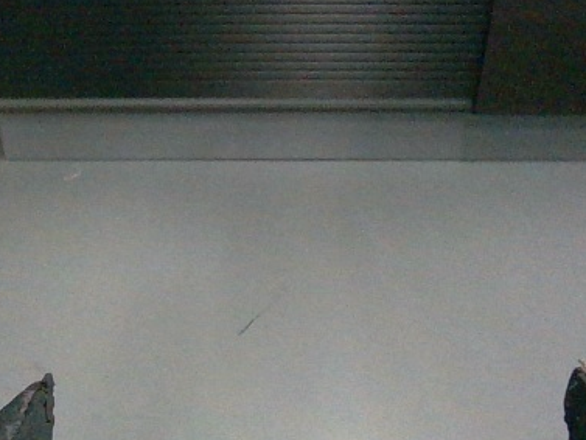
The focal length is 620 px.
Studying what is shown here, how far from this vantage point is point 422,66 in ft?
4.89

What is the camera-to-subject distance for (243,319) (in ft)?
3.56

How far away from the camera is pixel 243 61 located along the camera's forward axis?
1.47 meters

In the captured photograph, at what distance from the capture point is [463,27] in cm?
146.3

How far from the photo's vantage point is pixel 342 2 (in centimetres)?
143.5

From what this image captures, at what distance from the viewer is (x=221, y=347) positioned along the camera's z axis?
99.5cm
